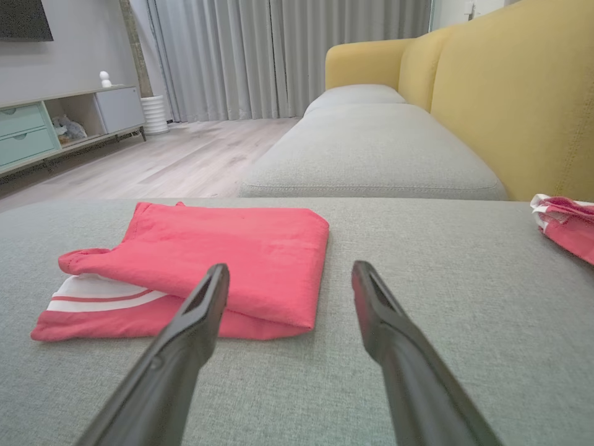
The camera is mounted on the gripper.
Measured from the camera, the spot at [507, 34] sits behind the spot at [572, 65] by 24 cm.
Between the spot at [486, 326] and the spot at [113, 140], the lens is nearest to the spot at [486, 326].
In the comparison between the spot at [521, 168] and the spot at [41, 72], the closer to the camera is the spot at [521, 168].
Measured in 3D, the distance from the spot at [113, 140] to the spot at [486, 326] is 346 cm.
